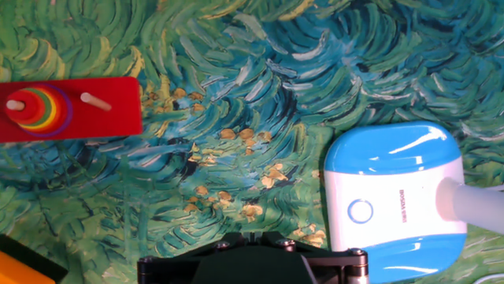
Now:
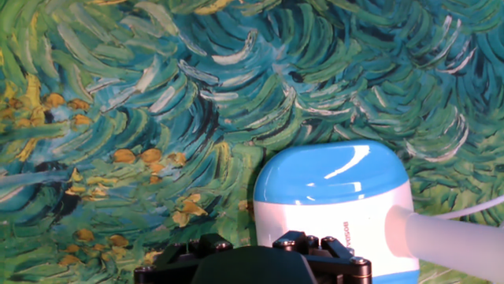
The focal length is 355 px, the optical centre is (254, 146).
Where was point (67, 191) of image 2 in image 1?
[189, 159]
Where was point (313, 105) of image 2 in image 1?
[376, 91]
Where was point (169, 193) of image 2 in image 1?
[259, 162]
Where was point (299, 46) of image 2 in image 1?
[365, 41]
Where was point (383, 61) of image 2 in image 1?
[442, 50]
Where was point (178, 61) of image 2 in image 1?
[266, 60]
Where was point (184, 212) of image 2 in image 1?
[270, 177]
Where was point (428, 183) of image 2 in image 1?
[481, 159]
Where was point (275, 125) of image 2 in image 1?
[343, 109]
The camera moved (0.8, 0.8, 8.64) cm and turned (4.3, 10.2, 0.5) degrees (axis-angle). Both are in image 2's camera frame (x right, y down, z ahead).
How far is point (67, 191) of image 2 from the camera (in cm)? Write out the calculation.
In image 1: (189, 159)
Lens distortion: small
With the camera's turn undone = (189, 159) rotated by (-4.3, -10.2, -0.5) degrees = (120, 188)
Shift in x = 120 − 67 = 53 px
Pixels from centre = 120 − 254 = -134 px
Depth = (focal length × move right − pixels from centre × move ahead) / shift = (355 × 0.8 − (-134) × 8.64) / 53 = (284 − (-1157.76)) / 53 = 1441.76 / 53 = 27.2 cm
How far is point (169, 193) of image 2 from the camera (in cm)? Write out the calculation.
In image 1: (259, 162)
Lens distortion: small
With the camera's turn undone = (259, 162) rotated by (-4.3, -10.2, -0.5) degrees = (195, 190)
Shift in x = 195 − 169 = 26 px
Pixels from centre = 195 − 254 = -59 px
Depth = (focal length × move right − pixels from centre × move ahead) / shift = (355 × 0.8 − (-59) × 8.64) / 26 = (284 − (-509.76)) / 26 = 793.76 / 26 = 30.5 cm
